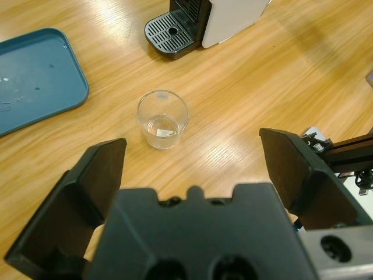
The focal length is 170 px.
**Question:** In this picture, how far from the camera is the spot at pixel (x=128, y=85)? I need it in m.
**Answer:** Close to 0.326 metres.

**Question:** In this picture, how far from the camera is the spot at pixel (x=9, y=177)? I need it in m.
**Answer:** Close to 0.257 metres.

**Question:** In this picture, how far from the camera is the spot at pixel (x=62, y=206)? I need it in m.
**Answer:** Close to 0.068 metres.

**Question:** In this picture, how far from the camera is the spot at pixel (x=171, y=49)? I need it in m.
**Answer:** Close to 0.328 metres.

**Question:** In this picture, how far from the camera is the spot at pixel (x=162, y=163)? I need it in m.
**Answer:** Close to 0.305 metres.

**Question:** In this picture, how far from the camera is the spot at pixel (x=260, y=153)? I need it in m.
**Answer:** Close to 0.344 metres.

